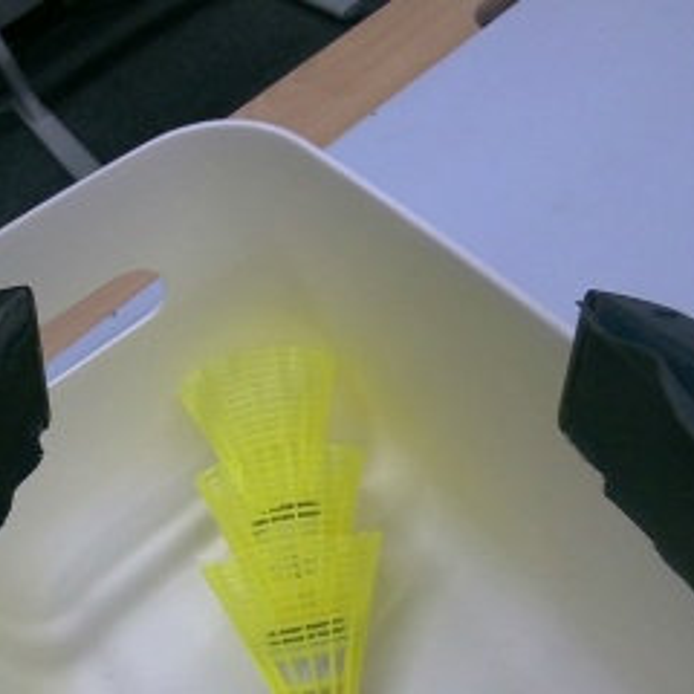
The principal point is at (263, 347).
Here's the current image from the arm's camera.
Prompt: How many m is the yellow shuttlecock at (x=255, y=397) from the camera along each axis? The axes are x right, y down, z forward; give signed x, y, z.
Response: (-0.003, 0.019, 0.239)

